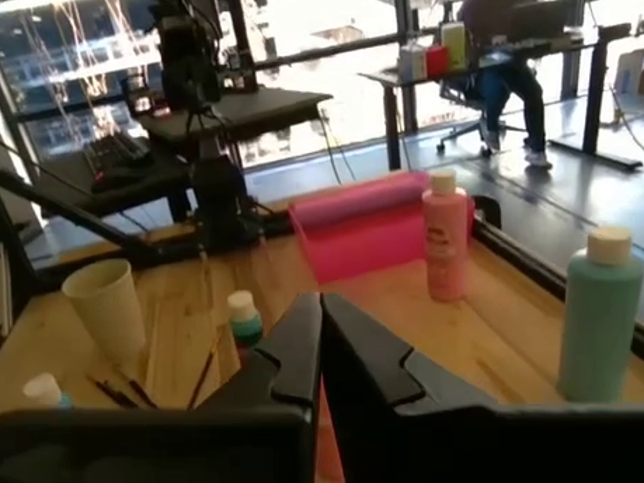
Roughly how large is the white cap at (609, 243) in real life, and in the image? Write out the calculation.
True span ≈ 2.9 cm
Endpoints: (609, 226), (609, 264)
Span in pixels = 264 - 226 = 38 px
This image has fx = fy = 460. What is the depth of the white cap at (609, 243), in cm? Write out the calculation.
Depth = focal length · true span / span in pixels = 460 · 2.9 / 38 = 35.1 cm
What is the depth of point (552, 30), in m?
2.500
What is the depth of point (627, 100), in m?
3.538
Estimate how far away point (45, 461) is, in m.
0.036
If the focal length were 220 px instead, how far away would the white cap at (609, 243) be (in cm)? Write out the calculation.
Depth = focal length · true span / span in pixels = 220 · 2.9 / 38 = 16.8 cm
